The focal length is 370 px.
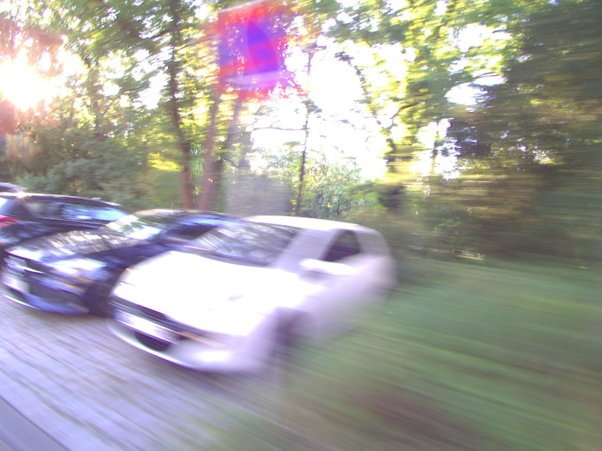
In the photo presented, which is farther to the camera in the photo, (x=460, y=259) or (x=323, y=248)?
(x=460, y=259)

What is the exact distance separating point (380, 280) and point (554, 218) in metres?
2.23

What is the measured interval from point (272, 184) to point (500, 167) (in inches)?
203

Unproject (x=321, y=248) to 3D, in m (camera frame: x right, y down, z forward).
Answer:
(0.22, 0.25, 4.17)

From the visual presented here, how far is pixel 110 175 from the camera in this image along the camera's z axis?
15855mm

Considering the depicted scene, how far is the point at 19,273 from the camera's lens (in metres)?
4.36

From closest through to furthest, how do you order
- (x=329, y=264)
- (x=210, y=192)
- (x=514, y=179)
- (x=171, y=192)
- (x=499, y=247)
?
(x=329, y=264), (x=499, y=247), (x=514, y=179), (x=210, y=192), (x=171, y=192)

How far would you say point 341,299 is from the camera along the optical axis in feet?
14.2

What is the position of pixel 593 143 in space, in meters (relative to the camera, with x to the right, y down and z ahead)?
(1.85, -0.50, 2.44)

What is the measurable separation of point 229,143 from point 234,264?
8.10 m

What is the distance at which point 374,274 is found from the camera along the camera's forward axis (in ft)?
17.0

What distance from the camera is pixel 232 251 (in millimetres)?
4021

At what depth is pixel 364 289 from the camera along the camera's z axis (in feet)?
16.3

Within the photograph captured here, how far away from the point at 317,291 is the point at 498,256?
4263mm

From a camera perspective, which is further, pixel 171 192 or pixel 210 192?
pixel 171 192

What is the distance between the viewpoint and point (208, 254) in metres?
4.18

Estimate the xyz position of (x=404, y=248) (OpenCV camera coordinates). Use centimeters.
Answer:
(219, 47, 799)

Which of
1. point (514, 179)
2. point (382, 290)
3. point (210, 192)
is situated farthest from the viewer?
point (210, 192)

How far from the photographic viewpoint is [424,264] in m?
7.08

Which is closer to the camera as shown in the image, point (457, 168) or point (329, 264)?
point (329, 264)

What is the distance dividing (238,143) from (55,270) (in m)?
7.04

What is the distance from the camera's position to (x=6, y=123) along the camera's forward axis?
18.8m

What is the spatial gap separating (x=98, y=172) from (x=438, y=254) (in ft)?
48.8
